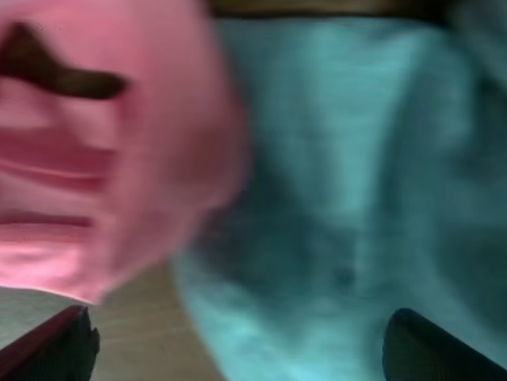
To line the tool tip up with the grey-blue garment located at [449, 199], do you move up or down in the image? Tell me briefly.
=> Shift up, then it points at the grey-blue garment.
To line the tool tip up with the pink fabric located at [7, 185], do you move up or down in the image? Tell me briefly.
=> Shift up, then it points at the pink fabric.
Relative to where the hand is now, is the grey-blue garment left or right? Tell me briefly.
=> I'm going with right.
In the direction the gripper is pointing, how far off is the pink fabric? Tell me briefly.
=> 2.4 cm forward.
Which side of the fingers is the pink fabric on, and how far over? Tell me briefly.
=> It comes to 5.8 cm left.
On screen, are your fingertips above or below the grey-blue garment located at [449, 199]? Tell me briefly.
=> The fingertips appear below the grey-blue garment located at [449, 199] in the photo.
